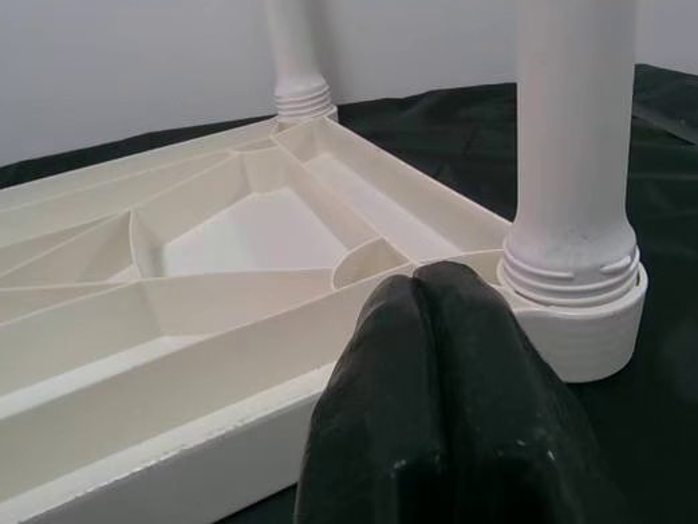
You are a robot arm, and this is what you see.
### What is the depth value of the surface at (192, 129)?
55.3 centimeters

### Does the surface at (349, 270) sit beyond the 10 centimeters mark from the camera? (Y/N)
Y

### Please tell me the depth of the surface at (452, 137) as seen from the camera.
45.2 centimeters

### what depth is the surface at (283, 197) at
37.9 centimeters

